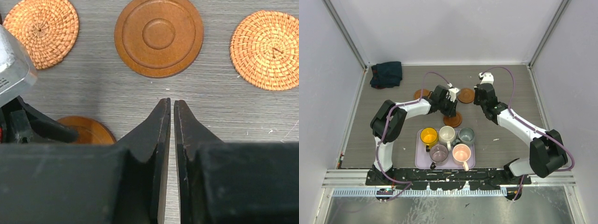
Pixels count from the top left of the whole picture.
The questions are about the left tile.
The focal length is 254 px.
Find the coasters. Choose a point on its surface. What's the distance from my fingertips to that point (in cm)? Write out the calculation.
Where the fingertips would meet: at (171, 104), depth ≈ 14.9 cm
Coasters: at (158, 33), depth ≈ 31.0 cm
Forward = object depth - fingertip depth = 31.0 - 14.9 = 16.1 cm
Right of the fingertips ≈ -1.8 cm
Down from the fingertips ≈ -6.8 cm
Straight-line distance = √(forward² + right² + down²) = √(16.1² + (-1.8)² + (-6.8)²) = 17.6 cm
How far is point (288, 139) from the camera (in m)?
0.278
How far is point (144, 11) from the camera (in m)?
0.314
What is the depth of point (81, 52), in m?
0.322
